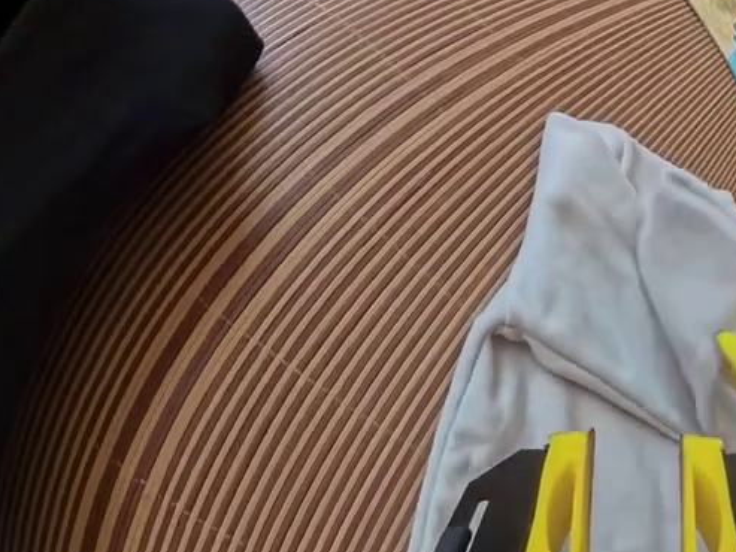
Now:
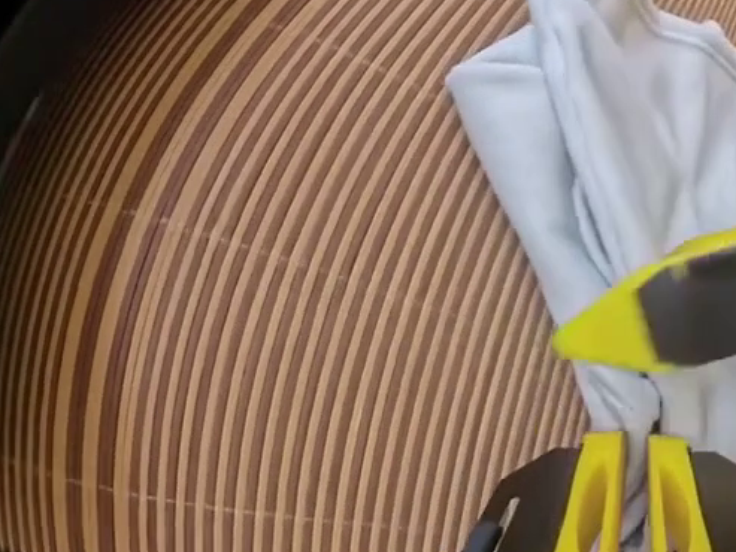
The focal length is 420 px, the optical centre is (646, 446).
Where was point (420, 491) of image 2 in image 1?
out of view
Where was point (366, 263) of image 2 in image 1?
[296, 539]
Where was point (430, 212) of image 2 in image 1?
[351, 502]
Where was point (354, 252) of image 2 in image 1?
[287, 529]
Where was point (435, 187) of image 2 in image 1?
[356, 481]
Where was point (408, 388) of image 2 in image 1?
out of view
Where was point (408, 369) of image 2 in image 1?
out of view
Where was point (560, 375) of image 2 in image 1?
out of view
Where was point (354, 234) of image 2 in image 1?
[288, 515]
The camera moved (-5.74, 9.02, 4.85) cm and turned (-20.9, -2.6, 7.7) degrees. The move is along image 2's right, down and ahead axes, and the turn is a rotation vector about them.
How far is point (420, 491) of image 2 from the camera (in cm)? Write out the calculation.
Match in image 1: out of view, so can't triangulate
Depth ≈ 20.2 cm
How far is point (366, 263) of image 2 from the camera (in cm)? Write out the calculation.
Match in image 1: (296, 539)
Lens distortion: too large to triangulate
Depth ≈ 15.7 cm
